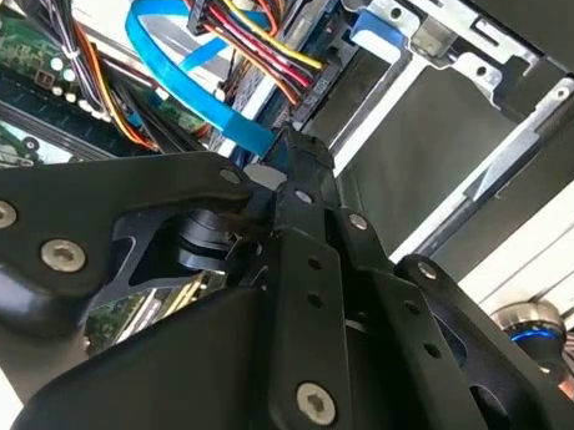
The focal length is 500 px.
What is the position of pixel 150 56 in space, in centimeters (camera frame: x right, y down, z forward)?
(-4.6, -5.3, 16.2)

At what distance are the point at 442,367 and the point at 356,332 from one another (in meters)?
0.017

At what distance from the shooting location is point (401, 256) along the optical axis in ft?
0.661

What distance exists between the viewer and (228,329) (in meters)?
0.081

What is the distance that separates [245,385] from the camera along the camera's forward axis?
0.073 m

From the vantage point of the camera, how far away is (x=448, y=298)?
0.116 m

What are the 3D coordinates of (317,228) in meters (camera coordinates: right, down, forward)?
(0.007, 0.003, 0.117)

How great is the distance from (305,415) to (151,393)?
20 mm

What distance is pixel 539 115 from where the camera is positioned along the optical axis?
16.6 cm

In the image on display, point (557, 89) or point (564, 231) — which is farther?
point (564, 231)

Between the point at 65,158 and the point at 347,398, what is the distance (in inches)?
13.09

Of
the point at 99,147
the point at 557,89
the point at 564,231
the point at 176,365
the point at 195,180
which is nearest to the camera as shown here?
the point at 176,365

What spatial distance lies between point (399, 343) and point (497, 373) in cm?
3.0

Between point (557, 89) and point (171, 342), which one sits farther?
point (557, 89)

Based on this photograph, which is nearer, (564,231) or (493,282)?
(564,231)

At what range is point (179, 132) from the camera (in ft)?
0.916

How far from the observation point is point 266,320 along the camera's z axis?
8.2 centimetres

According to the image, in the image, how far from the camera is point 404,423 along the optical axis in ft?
0.265

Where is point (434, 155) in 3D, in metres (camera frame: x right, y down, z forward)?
(0.074, -0.030, 0.248)

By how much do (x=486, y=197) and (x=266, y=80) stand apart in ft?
0.297

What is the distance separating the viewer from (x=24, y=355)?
0.068 metres

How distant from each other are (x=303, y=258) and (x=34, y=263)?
0.047m

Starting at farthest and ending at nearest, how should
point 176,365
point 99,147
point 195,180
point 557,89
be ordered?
point 99,147
point 557,89
point 195,180
point 176,365
